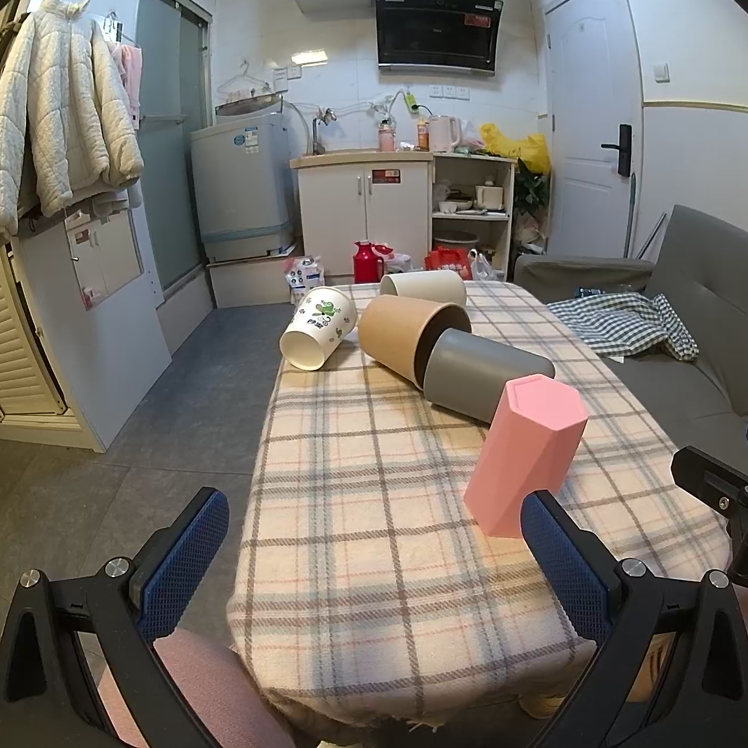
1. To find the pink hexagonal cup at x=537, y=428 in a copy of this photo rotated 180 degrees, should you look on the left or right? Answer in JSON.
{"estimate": "left"}
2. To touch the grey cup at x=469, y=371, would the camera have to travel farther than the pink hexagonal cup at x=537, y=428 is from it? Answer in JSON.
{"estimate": "yes"}
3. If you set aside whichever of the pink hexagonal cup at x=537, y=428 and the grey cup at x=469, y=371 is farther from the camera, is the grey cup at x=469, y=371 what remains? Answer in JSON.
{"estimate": "no"}
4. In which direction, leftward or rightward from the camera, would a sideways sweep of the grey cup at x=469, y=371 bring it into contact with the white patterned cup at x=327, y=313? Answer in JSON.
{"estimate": "leftward"}
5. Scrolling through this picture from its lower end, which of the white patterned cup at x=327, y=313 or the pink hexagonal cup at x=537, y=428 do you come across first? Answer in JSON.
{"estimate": "the pink hexagonal cup"}
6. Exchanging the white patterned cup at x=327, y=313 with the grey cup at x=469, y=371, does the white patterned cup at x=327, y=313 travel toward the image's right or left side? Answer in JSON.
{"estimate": "right"}
